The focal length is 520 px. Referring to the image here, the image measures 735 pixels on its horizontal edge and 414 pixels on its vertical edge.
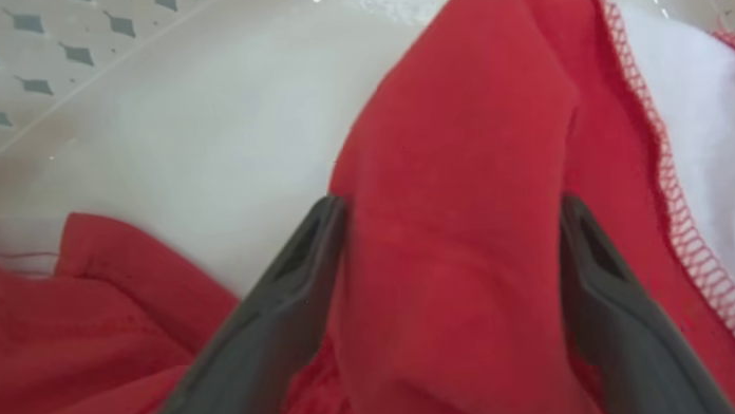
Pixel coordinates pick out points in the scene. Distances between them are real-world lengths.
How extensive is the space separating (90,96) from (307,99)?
6.3cm

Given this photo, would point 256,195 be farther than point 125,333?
Yes

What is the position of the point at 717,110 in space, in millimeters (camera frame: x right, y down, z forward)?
(78, -22, 102)

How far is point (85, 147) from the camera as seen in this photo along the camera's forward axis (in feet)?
0.548

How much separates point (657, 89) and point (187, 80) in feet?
0.449

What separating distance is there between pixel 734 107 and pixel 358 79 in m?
0.113

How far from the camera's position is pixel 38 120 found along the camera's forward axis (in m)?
0.158

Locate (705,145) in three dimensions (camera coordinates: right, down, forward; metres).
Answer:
(0.074, -0.013, 0.101)

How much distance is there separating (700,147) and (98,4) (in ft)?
0.488

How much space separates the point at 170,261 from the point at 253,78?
0.205 feet

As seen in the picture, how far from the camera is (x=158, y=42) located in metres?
0.160

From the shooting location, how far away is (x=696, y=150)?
101 mm

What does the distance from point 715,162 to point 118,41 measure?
6.22 inches

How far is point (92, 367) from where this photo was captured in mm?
137

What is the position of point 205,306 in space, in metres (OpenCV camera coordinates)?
(-0.046, 0.029, 0.158)

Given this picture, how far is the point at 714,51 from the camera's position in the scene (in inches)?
4.15

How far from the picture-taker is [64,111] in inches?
6.31

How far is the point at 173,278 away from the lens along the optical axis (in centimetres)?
16.0

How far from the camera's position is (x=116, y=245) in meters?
0.161
